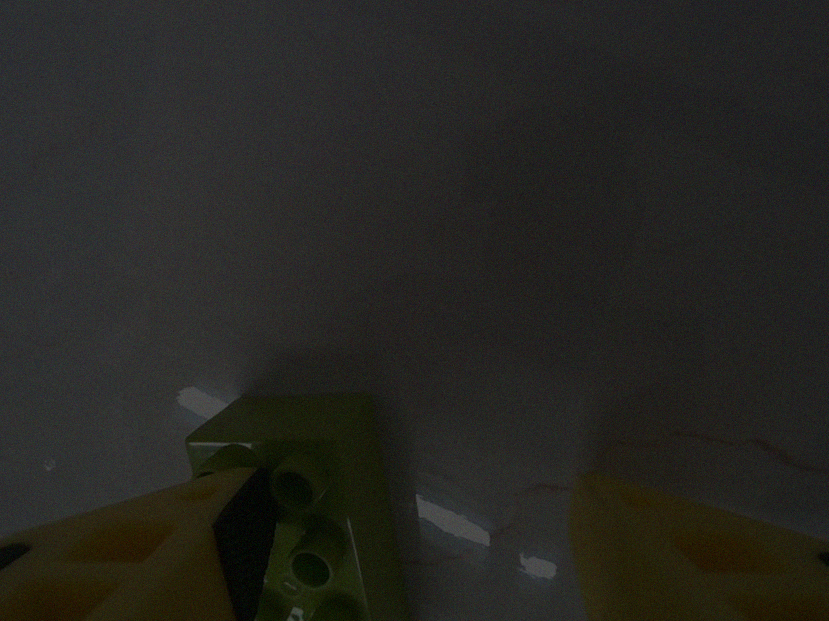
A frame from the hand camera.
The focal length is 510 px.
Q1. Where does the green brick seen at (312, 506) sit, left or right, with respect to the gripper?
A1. left

